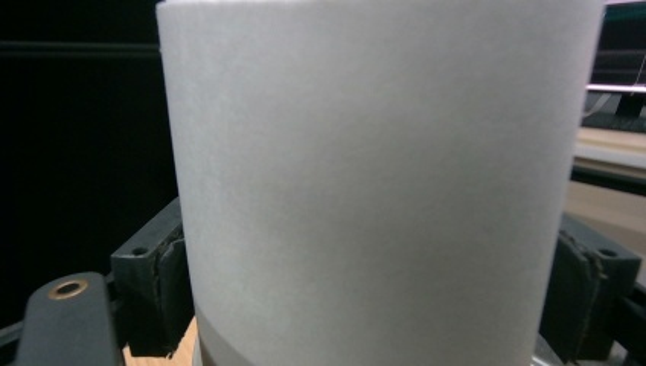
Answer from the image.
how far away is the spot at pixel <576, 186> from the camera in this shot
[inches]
~48.5 in
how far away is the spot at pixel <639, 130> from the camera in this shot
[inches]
~52.1 in
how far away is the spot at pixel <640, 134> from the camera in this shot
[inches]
~50.4 in
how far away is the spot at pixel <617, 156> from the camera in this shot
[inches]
~42.7 in
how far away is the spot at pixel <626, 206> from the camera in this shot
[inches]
~44.8 in
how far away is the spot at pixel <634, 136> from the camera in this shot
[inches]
~49.2 in
